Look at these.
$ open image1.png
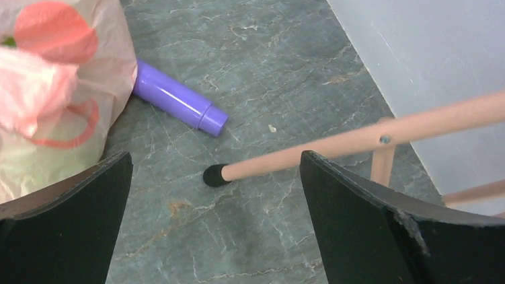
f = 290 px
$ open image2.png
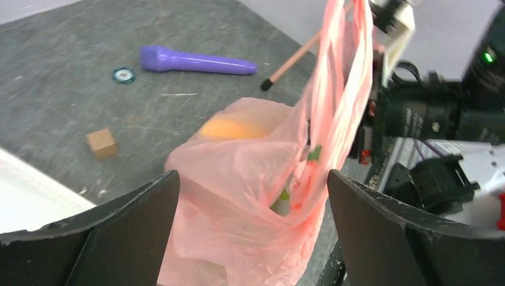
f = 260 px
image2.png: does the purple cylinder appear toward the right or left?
left
